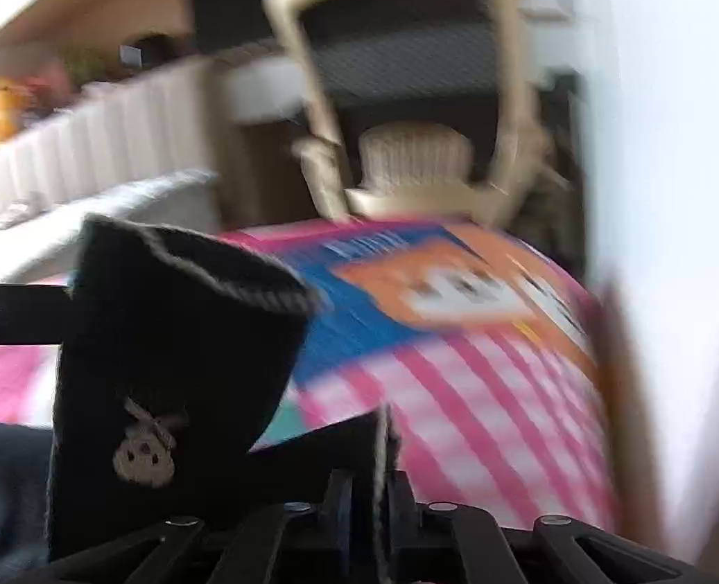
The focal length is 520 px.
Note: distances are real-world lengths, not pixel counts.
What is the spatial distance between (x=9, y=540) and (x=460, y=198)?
0.873 m

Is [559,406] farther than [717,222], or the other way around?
[559,406]

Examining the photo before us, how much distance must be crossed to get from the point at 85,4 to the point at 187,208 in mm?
1367

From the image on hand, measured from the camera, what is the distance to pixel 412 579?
0.083 m

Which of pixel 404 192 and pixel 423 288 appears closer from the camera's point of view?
pixel 423 288

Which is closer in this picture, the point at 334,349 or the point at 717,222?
the point at 717,222

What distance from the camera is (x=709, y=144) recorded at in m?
0.147

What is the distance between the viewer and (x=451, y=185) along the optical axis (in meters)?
0.936

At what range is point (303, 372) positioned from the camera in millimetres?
290

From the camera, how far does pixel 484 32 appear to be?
0.816m

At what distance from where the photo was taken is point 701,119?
15.2 cm

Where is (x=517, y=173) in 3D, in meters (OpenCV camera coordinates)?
(0.278, -0.217, 0.883)

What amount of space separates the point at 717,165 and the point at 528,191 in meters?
0.810

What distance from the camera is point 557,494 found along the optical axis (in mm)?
192

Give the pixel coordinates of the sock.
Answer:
[168,375]

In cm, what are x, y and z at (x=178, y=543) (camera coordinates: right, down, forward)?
(-3.0, 4.0, 7.4)

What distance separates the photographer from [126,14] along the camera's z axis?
182.6cm

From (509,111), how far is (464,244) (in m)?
0.555
